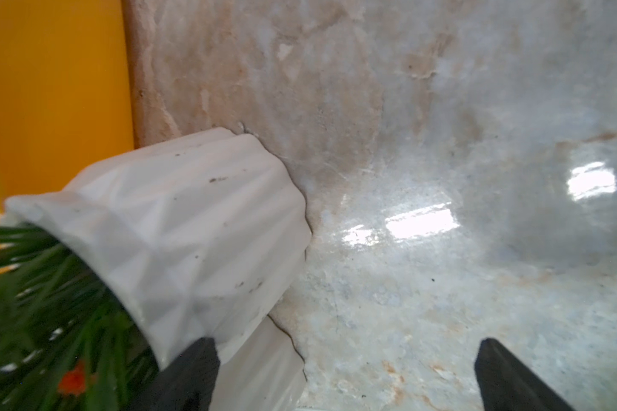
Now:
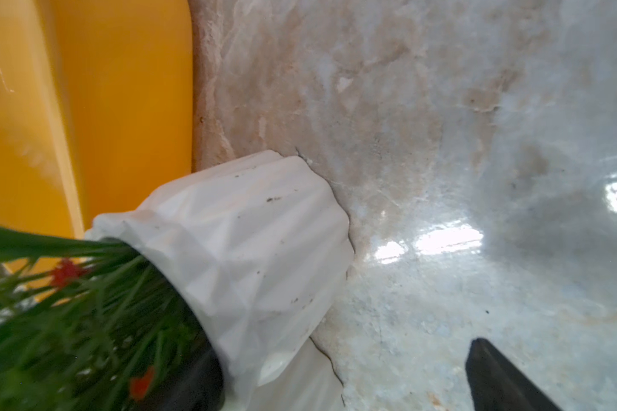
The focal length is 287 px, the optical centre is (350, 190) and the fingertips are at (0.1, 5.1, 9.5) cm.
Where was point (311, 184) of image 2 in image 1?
[263, 163]
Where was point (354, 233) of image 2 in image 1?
[305, 210]
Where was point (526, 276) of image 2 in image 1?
[467, 243]
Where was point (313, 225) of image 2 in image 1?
[263, 206]
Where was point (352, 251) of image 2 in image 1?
[309, 232]
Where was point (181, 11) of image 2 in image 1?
out of view
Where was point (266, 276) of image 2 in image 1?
[206, 261]
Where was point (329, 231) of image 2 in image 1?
[282, 212]
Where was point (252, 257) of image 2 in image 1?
[190, 241]
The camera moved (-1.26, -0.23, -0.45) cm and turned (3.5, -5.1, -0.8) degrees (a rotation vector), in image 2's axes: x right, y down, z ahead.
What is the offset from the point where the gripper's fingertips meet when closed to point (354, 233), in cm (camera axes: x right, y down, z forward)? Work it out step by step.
Same point in image 1: (305, 210)
Lens distortion: small
Without the rotation = (305, 210) rotated by (-3.5, 5.1, 0.8) degrees = (330, 227)
Shift in x = 330 - 354 = -24 px
Pixels from centre = 330 - 350 = -20 px
Depth = (focal length × move right - pixels from centre × move ahead) / shift = (287 × (-1.26) - (-20) × (-0.45)) / (-24) = (-361.62 - 9) / (-24) = -370.62 / (-24) = 15.4 cm
Right of the camera ≈ 0.2 cm
Down from the camera ≈ 2.1 cm
From the fingertips = (right, down, depth) - fingertips = (0.2, 2.1, 15.4) - (0.1, 5.1, 9.5) = (0.1, -3.0, 5.9) cm
If I closed now, would that point be between the fingertips? no
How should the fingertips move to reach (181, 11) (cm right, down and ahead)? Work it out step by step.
Same point in image 1: out of view, so can't triangulate
Estimated depth ≈ 15.5 cm
Right of the camera ≈ -9.1 cm
Down from the camera ≈ -9.1 cm
From the fingertips = (right, down, depth) - fingertips = (-9.1, -9.1, 15.5) - (0.1, 5.1, 9.5) = (-9.2, -14.2, 6.0) cm
If I closed now, would that point be between the fingertips? no
